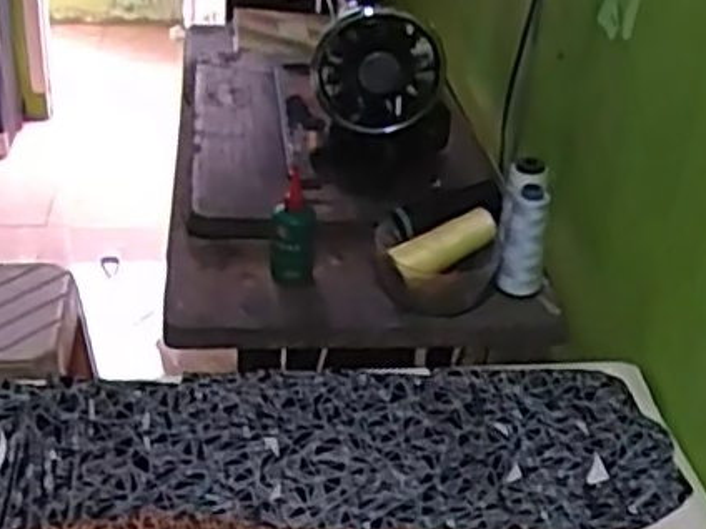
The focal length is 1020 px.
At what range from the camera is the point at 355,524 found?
737 millimetres

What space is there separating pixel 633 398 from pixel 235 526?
367 millimetres

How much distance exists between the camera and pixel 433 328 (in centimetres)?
100.9

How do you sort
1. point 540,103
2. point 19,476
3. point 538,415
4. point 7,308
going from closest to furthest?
point 19,476 < point 538,415 < point 540,103 < point 7,308

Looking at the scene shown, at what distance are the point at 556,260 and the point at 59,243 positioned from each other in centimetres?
187.8

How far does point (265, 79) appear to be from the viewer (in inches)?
58.45

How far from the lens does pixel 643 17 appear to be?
3.257 ft

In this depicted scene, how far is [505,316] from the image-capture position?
41.06 inches

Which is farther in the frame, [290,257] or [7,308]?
[7,308]

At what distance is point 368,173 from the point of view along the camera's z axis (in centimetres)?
122.7

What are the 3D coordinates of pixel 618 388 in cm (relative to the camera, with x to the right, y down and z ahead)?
(23.4, 10.9, 88.7)

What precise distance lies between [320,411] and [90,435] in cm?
18.0

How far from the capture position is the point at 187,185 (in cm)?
121.2

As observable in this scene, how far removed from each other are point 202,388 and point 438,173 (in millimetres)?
535

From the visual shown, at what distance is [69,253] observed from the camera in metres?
2.753

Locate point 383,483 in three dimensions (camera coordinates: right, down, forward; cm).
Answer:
(2.3, 16.6, 77.4)

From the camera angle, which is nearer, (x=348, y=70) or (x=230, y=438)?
(x=230, y=438)

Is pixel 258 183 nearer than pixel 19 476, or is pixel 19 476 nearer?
pixel 19 476

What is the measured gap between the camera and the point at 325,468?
2.578 ft

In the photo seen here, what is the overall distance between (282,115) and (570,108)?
408mm

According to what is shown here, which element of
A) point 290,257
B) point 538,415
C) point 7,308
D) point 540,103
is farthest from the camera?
point 7,308

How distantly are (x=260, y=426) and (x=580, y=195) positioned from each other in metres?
0.521

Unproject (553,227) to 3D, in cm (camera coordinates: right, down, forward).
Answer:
(23.6, -4.4, 118.9)
